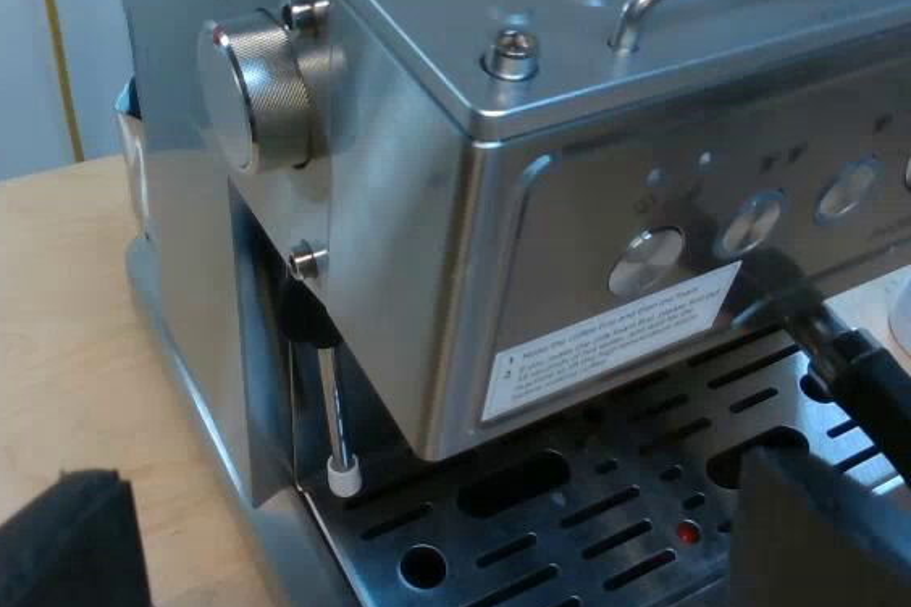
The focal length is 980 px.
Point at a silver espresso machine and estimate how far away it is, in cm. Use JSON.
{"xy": [511, 186], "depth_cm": 17.5}
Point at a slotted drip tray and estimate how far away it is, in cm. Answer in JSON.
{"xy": [567, 536], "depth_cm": 41.4}
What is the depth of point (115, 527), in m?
0.111
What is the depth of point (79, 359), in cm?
53.0
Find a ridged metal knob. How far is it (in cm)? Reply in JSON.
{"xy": [256, 92], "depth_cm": 22.4}
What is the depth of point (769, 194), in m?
0.219
